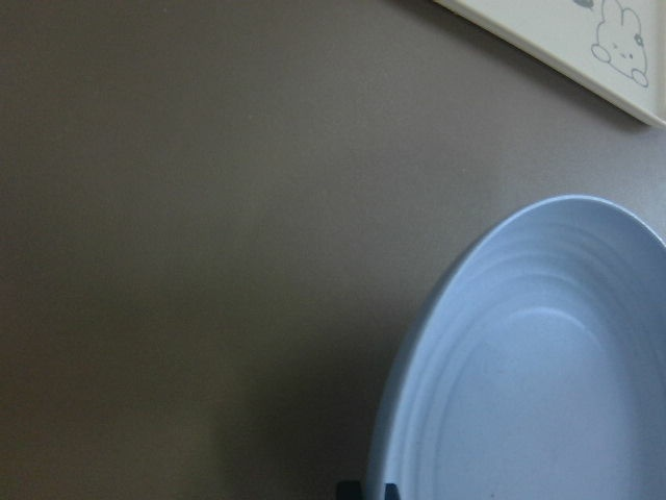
Q: how far is the surface at (228, 65) from the surface at (548, 392) in real life
(in millimetres) Digits only.
A: 206
Q: What depth would a depth sensor at the camera report for the surface at (159, 372), in millimetres? Digits only.
A: 189
Q: Distance, the surface at (159, 372) to the surface at (112, 53), in millimetres? Digits only.
A: 134
Q: Report the depth value at the surface at (112, 53). (in millimetres) Digits only.
A: 204
Q: In this picture, how far from the camera is the surface at (346, 279), in millimetres? Digits only.
A: 230
Q: Which has the larger depth value, the surface at (228, 65) or the surface at (162, 484)?
A: surface at (228, 65)
Q: Give the depth of the surface at (548, 392) relative to the camera. (in millimetres) Digits only.
A: 211
